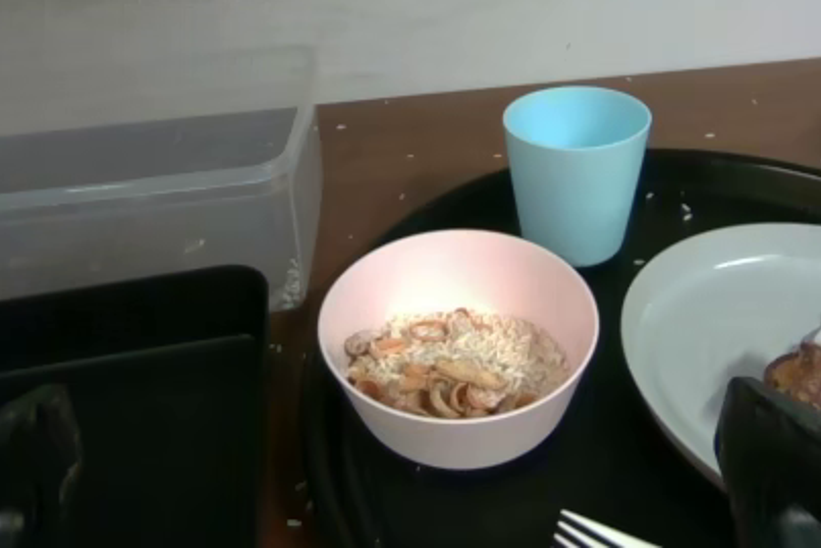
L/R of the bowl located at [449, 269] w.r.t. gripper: Right
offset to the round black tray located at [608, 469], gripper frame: Right 0.084 m, down 0.150 m and forward 0.118 m
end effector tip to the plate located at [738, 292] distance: 0.305 m
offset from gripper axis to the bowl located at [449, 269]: Right 0.023 m and down 0.112 m
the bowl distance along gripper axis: 0.207 m
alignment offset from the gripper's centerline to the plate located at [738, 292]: Right 0.175 m and down 0.130 m
